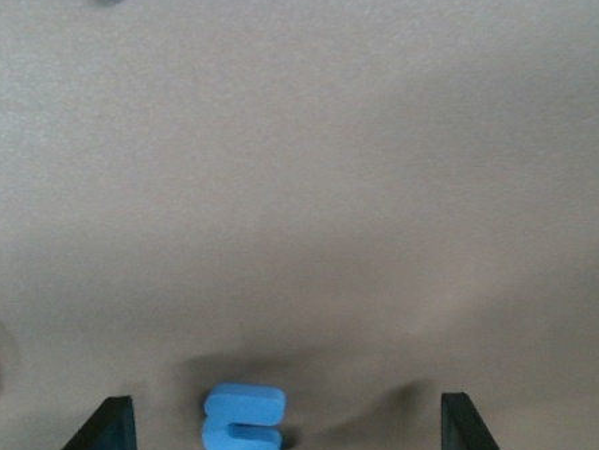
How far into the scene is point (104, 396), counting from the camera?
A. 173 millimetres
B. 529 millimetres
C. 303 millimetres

A

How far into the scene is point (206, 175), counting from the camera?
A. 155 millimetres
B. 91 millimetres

A

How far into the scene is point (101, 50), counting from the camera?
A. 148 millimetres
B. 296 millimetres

A

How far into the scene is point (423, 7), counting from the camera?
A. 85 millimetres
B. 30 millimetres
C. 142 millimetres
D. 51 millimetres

C

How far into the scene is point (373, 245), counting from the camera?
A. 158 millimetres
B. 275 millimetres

A

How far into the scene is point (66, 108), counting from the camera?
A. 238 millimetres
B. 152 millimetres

B

